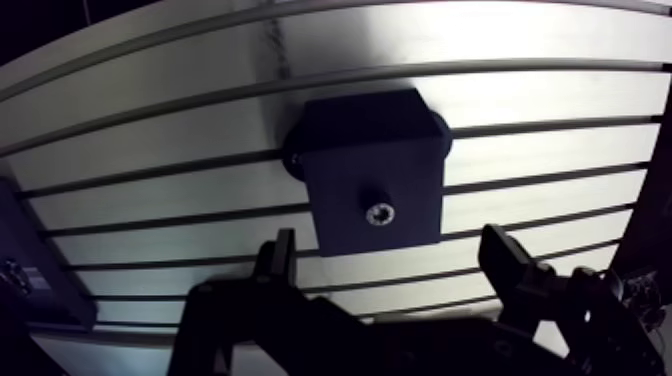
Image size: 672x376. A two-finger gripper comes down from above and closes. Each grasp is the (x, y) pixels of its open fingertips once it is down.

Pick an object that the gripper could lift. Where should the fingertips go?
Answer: [[298, 188], [446, 171]]

